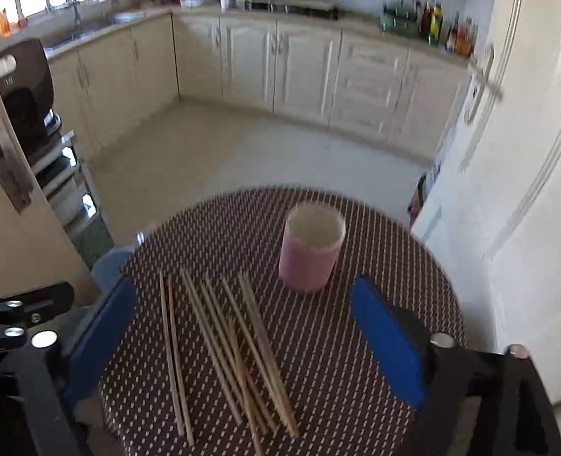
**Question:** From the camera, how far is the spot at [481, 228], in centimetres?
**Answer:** 62.3 centimetres

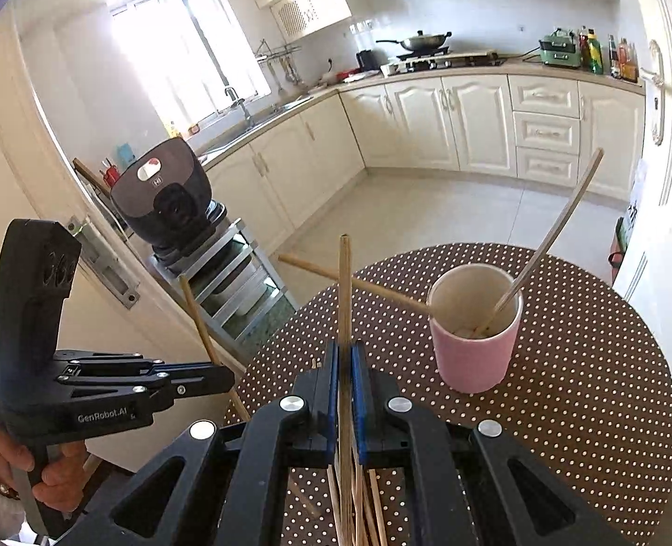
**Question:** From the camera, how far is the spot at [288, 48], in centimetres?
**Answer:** 197.4 centimetres

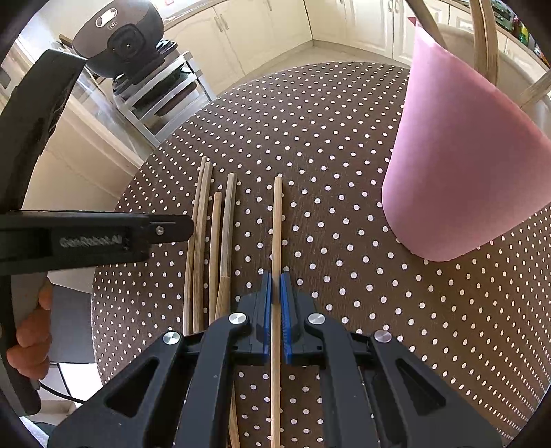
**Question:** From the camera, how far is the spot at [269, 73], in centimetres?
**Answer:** 136.3 centimetres

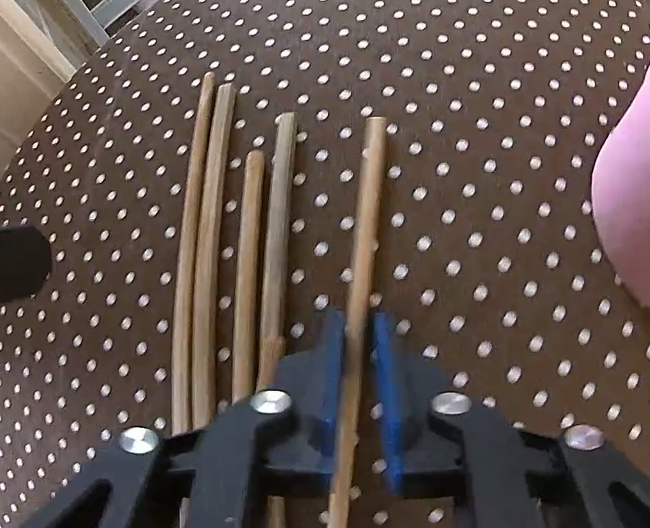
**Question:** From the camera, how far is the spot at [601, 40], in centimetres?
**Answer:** 13.7 centimetres

